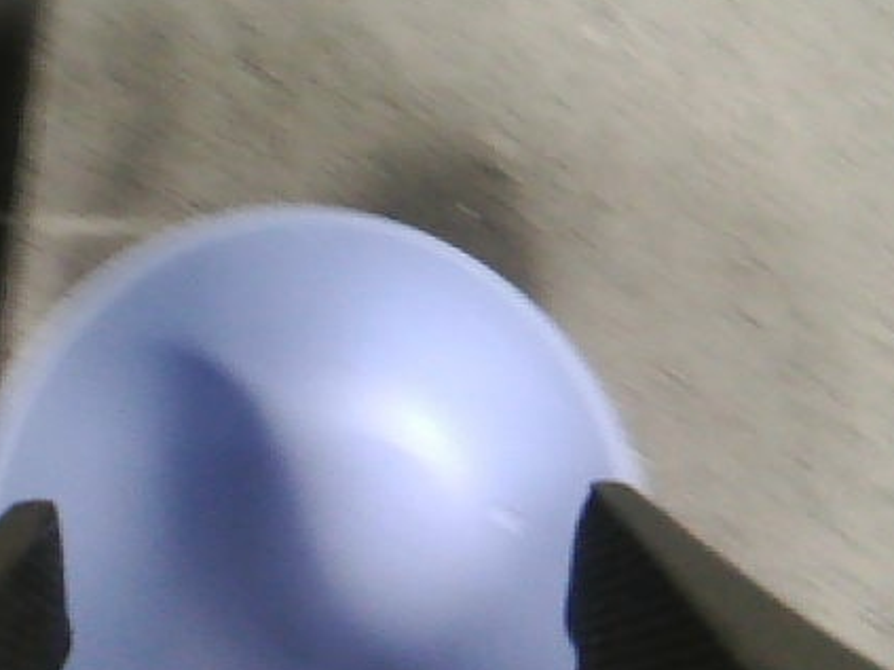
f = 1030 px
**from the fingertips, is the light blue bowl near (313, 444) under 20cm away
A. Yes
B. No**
A.

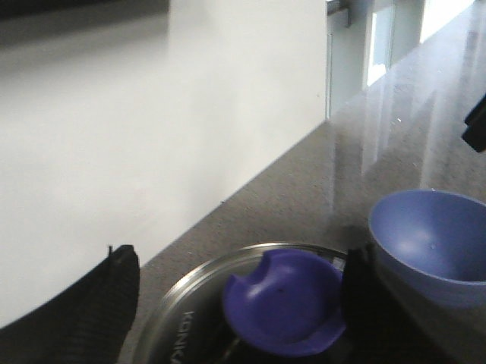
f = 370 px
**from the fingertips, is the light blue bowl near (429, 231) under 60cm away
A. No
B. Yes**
B.

